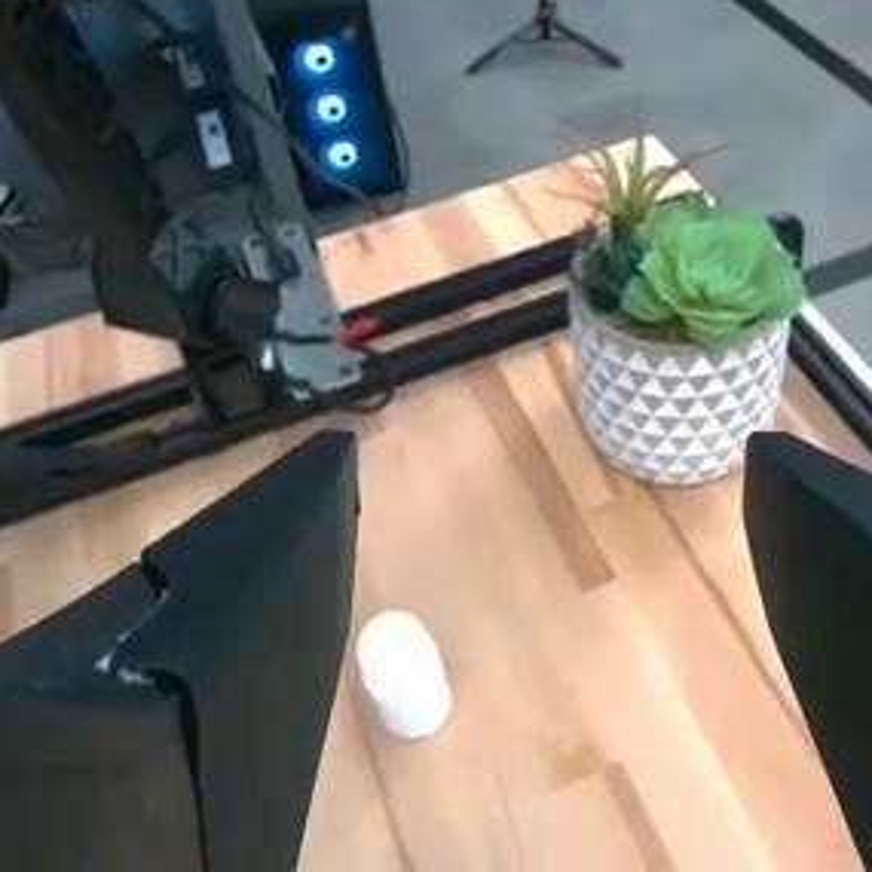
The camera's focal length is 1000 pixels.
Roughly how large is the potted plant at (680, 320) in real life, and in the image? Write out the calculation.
Actual size ≈ 18.1 cm
Endpoints: (653, 482), (702, 196)
Apparent size = sqrt((702 - 653)^2 + (482 - 196)^2) = 290 px
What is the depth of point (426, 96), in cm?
266.0
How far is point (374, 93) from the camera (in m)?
2.09
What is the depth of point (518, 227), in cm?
83.1
